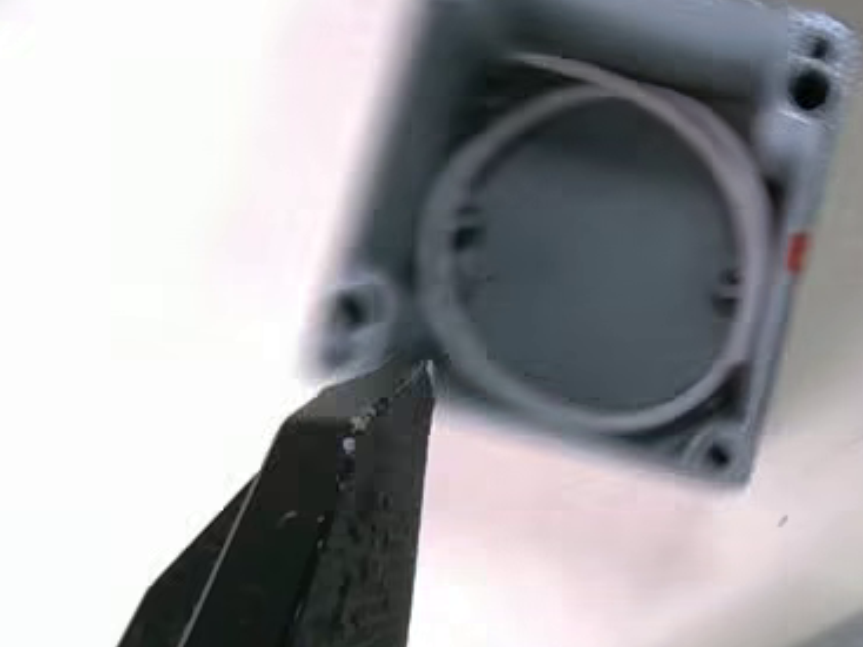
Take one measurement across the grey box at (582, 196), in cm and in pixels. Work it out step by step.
True span: about 6.3 cm
Endpoints: (384, 144), (804, 256)
Span in pixels = sqrt((804 - 384)^2 + (256 - 144)^2) = 435 px
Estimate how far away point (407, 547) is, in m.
0.09
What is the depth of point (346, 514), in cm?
6.9
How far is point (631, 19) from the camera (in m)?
0.14
